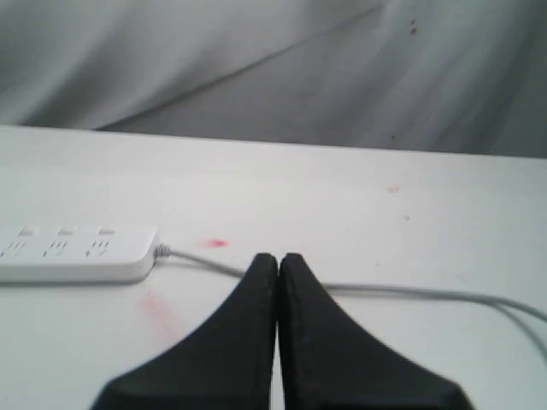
By my estimate, the surface at x=479, y=99 is 1002 millimetres from the camera.
The front-to-back separation from the surface at x=55, y=139 back to the surface at x=468, y=24 is 165 millimetres.
Between the surface at x=126, y=171 and the surface at x=433, y=270, the one more in the foreground is the surface at x=433, y=270.
